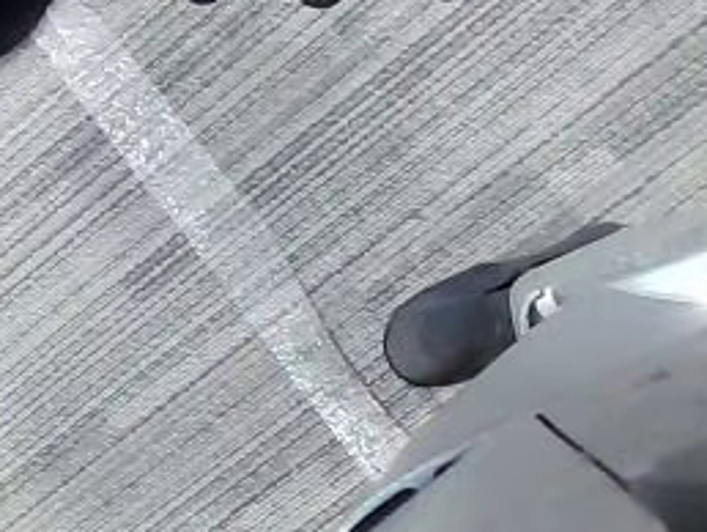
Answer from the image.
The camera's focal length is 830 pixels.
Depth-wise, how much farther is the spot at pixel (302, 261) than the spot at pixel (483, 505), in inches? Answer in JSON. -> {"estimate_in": 18.7}
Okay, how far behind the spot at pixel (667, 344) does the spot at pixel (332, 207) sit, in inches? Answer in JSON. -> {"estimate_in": 17.3}
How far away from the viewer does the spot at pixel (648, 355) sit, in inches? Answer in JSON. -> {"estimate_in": 6.5}
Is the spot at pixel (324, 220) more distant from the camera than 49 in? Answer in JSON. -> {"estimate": false}
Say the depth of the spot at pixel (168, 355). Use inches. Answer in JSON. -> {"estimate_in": 24.7}
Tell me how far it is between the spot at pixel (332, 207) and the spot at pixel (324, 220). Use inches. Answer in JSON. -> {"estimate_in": 0.5}
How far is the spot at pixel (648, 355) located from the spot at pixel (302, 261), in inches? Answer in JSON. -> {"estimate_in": 18.0}
